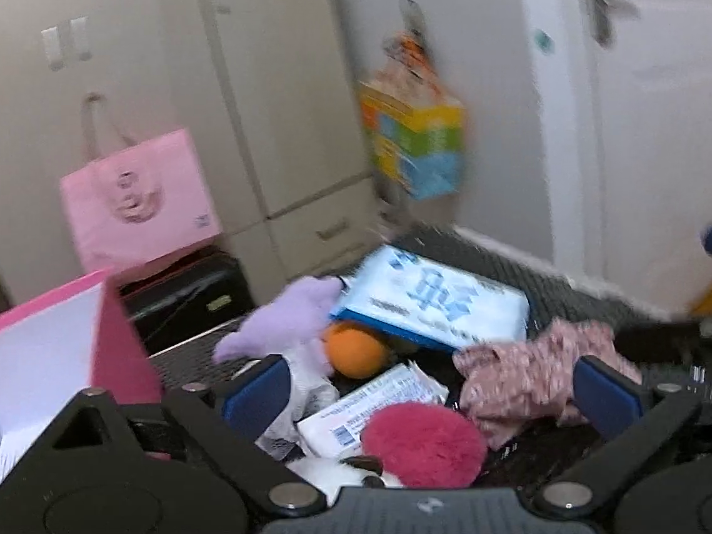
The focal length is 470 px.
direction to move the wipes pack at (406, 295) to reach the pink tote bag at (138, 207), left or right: left
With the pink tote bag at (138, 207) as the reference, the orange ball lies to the right in the picture.
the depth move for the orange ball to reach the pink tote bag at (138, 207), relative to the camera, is farther
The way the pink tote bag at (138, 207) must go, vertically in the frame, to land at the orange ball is down.
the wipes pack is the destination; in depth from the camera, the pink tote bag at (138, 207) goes closer
